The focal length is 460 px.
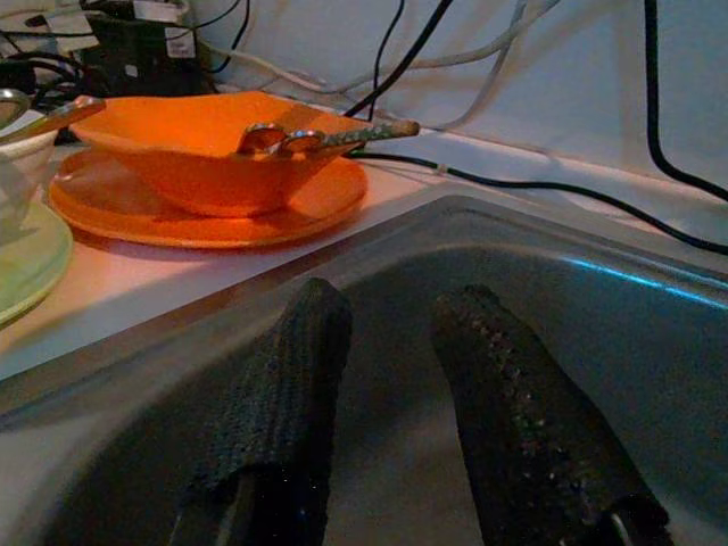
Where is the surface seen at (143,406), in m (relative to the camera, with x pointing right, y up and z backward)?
(-0.080, -0.052, -0.166)

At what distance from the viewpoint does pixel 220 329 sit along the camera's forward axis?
0.677 feet

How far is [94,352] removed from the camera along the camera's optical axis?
18.2 cm

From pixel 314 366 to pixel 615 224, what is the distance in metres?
0.354

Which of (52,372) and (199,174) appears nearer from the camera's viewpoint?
(52,372)

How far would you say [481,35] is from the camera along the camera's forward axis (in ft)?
1.249

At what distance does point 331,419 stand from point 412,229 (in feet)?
0.862

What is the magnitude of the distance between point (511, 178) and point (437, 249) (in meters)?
0.152

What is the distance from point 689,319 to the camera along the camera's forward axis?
27.6 centimetres

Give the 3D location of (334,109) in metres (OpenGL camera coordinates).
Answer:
(-0.028, 0.173, -0.499)

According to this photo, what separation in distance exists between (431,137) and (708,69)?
0.720ft

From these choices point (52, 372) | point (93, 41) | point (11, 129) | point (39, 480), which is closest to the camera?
point (39, 480)

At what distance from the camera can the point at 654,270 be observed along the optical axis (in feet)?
0.971

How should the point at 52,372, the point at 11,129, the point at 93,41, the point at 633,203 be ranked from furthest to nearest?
the point at 93,41
the point at 633,203
the point at 11,129
the point at 52,372

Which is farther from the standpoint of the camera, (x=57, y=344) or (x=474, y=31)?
(x=474, y=31)

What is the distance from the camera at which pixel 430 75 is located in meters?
0.424

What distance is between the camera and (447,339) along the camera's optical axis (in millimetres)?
92

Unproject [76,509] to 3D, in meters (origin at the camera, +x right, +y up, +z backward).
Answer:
(-0.086, -0.074, -0.136)

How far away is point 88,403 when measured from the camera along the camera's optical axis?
16.0 cm

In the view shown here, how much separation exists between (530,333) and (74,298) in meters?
0.215

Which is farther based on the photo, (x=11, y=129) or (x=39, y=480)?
(x=11, y=129)

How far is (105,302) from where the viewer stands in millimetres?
216

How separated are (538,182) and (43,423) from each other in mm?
381
